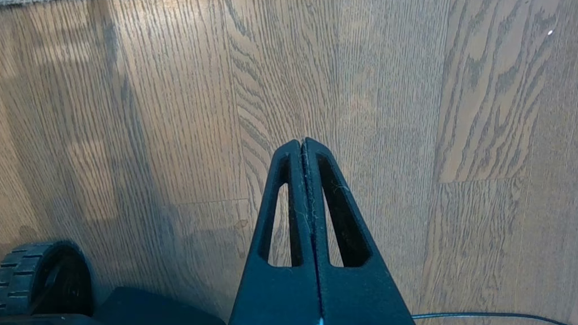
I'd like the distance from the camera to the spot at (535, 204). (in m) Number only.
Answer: 0.518
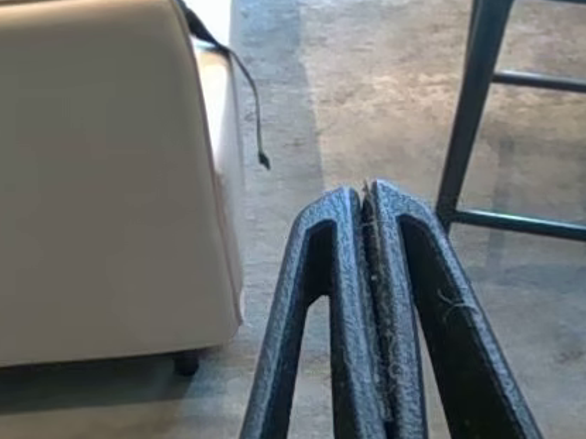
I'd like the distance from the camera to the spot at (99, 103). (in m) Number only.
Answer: 0.879
